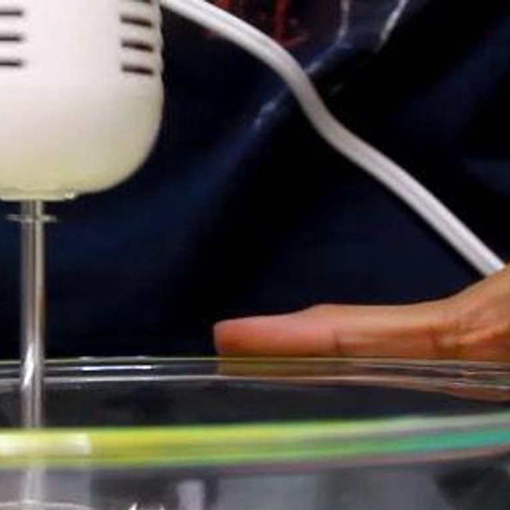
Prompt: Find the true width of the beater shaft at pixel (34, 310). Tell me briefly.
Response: I'd estimate 7 millimeters.

